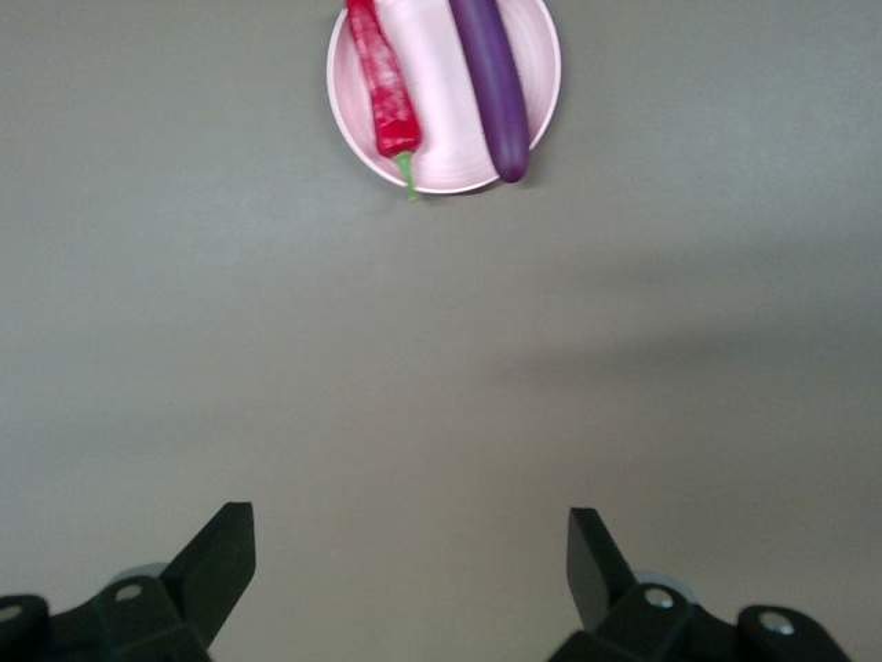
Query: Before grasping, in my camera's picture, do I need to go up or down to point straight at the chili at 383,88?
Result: Up
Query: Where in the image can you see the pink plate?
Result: 444,145
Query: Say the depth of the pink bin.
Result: No pink bin in view
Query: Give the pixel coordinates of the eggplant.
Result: 488,76
